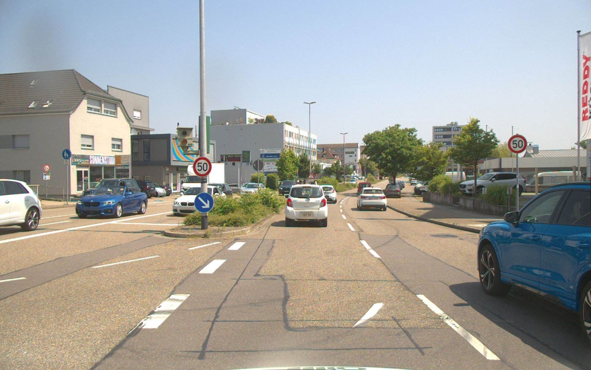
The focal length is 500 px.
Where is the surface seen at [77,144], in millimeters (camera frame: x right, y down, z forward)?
(-20993, -3342, 46822)

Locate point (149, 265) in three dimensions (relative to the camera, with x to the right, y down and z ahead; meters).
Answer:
(-2.86, 1.50, 9.42)

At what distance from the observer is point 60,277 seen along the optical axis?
823 cm

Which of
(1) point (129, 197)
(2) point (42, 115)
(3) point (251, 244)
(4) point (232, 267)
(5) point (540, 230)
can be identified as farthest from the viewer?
(2) point (42, 115)

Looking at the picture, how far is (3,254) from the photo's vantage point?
1068 centimetres

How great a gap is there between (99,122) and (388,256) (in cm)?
4528

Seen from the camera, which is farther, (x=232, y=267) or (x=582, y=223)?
(x=232, y=267)

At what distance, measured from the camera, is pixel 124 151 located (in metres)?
54.2

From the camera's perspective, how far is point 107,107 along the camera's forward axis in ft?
170

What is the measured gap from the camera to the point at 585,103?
63.9 ft

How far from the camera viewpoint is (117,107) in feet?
174

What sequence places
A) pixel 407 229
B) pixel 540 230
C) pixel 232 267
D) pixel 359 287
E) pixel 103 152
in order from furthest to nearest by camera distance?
1. pixel 103 152
2. pixel 407 229
3. pixel 232 267
4. pixel 359 287
5. pixel 540 230

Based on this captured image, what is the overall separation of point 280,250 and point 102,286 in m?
5.04

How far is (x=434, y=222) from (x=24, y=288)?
1749 cm

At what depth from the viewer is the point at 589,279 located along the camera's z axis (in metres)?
4.98

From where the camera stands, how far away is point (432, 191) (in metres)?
42.5

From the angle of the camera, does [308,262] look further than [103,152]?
No

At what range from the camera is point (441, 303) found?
664 cm

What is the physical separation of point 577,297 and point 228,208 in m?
15.0

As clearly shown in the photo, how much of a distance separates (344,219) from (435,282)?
15118mm

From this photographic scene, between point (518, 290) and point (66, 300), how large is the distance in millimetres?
5956

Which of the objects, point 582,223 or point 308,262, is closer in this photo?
point 582,223

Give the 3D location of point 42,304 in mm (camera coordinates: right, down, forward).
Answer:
(-3285, 1480, 6332)
